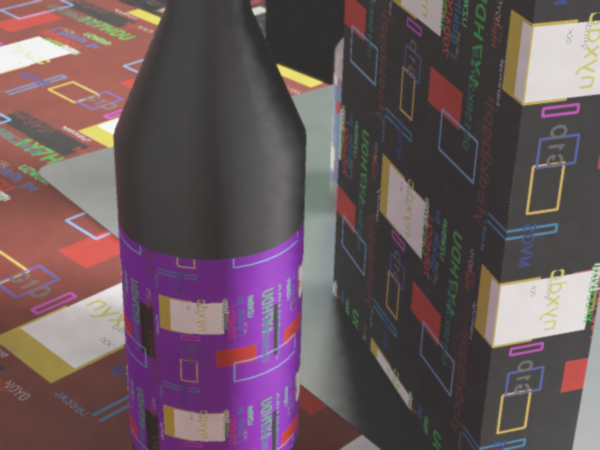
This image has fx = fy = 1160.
estimated depth of the point at x=384, y=1	56.2 centimeters
spatial distance the point at x=297, y=168 to the point at x=192, y=233	4.8 centimeters
front-most of the point at x=192, y=233, the point at x=420, y=376	the point at x=192, y=233
sensor-to-point at x=447, y=433 distance	56.1 centimeters
the point at x=69, y=388 camera range	61.7 centimeters
the point at x=388, y=209 depth value	59.5 centimeters
Distance (the point at x=388, y=209, the point at x=384, y=1)	10.5 centimeters
the point at x=69, y=388 ↔ the point at x=447, y=433 distance	20.1 centimeters
